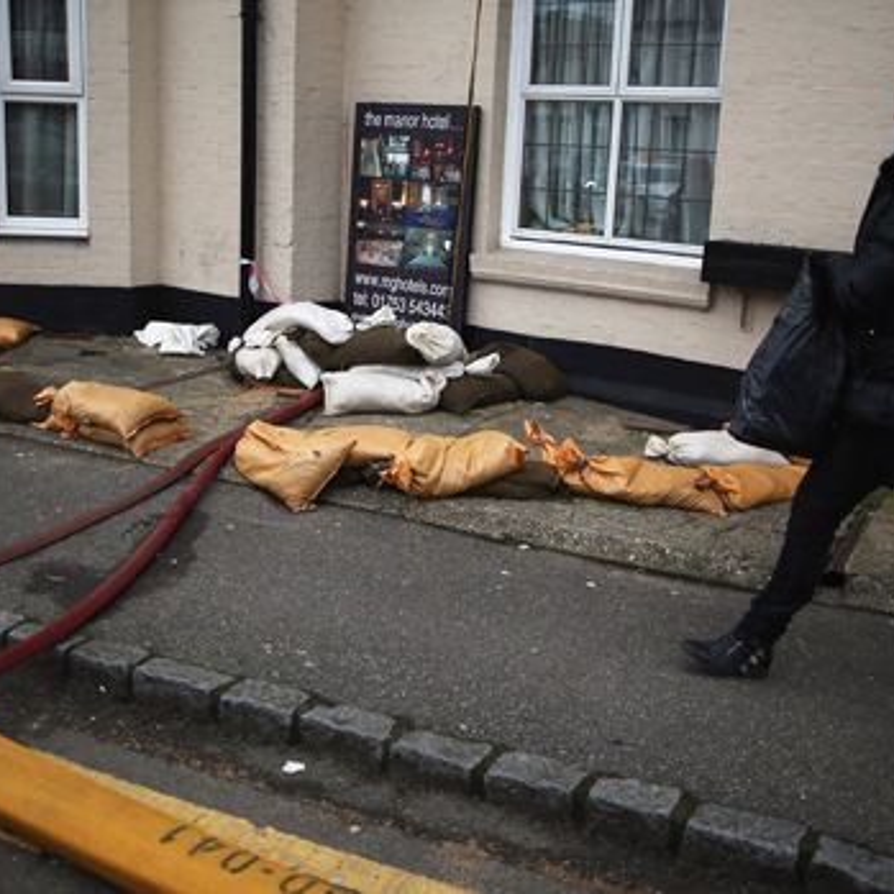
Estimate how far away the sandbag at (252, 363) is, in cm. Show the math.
Edges: (230, 360), (282, 360)
Real span ≈ 34.0 cm
Span in pixels = 282 - 230 = 52 px
Focal length ≈ 1300 px
Distance from the camera = focal length · real span / span in pixels = 1300 · 34.0 / 52 = 850.0 cm
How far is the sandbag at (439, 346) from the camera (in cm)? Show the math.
Edges: (406, 341), (464, 342)
Real span ≈ 36.0 cm
Span in pixels = √((464 - 406)² + (342 - 341)²) = 58 px
Distance from the camera = focal length · real span / span in pixels = 1300 · 36.0 / 58 = 806.9 cm
